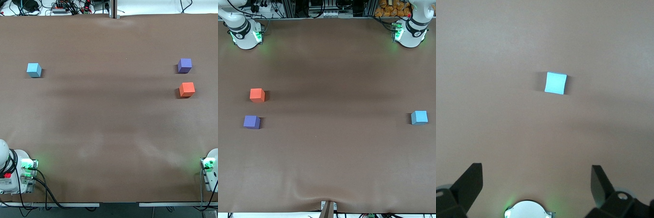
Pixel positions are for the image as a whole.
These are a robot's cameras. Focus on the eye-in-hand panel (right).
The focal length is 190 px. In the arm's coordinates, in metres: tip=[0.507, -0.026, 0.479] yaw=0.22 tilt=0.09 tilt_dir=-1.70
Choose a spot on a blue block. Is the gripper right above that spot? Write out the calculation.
Blue block: pixel (555, 83)
Where the gripper would land: (550, 98)
Offset right in the picture ≈ 0.019 m
Offset up in the picture ≈ 0.055 m
Picture right, in the arm's axes = (cos(yaw), sin(yaw)) = (cos(0.22), sin(0.22)) = (0.976, 0.218)
Picture up, in the arm's axes = (-sin(yaw), cos(yaw)) = (-0.218, 0.976)
Move = offset right × picture right + offset up × picture up = 0.019 × (0.976, 0.218) + 0.055 × (-0.218, 0.976) = (0.007, 0.058) m
New position = tip + move = (0.507, -0.026) + (0.007, 0.058) = (0.514, 0.032) m
Distance to move = √(0.007² + 0.058²) = 0.058 m
Lined up (within 0.02 m)? 0.058 ≥ 0.02, so no
